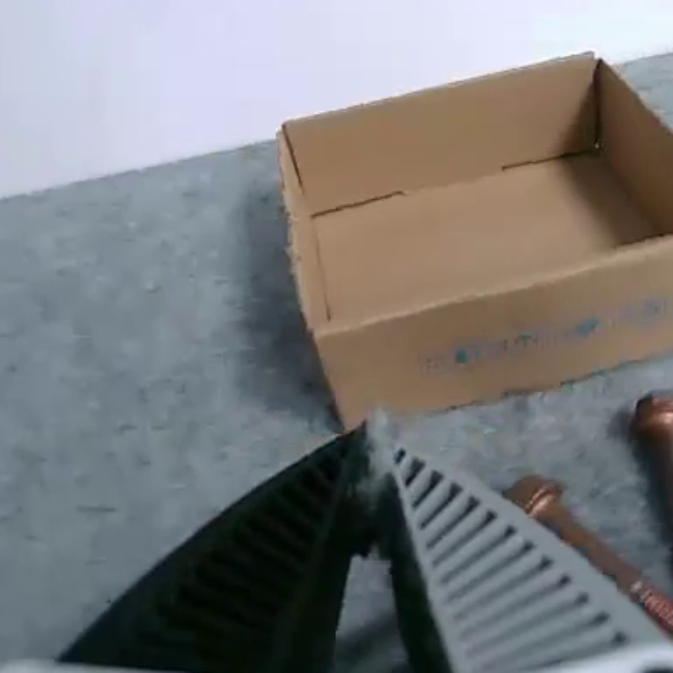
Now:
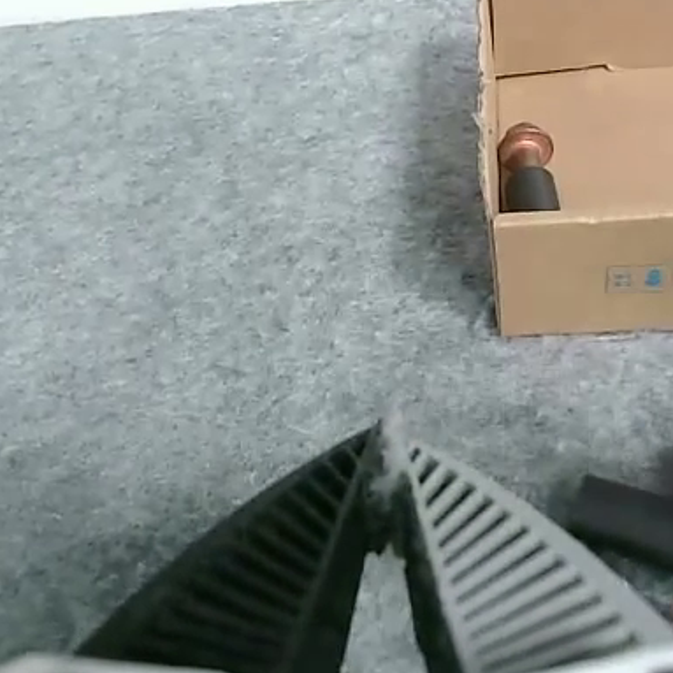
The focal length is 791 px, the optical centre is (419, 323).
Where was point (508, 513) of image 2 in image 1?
on the gripper
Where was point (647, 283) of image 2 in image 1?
[456, 361]
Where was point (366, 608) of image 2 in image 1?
out of view
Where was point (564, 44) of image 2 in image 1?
[366, 177]
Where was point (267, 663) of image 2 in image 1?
on the gripper
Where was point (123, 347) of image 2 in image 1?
out of view
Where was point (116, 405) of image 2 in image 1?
out of view
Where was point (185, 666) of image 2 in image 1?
on the gripper
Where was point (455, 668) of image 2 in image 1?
on the gripper
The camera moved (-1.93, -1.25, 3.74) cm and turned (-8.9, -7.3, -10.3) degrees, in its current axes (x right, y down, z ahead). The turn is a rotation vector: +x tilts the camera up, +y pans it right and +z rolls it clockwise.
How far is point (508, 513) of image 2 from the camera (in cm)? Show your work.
In image 1: it moves with the camera, so can't triangulate
Estimated depth ≈ 10.7 cm
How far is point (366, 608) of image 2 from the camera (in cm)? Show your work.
In image 1: out of view, so can't triangulate
Estimated depth ≈ 19.9 cm
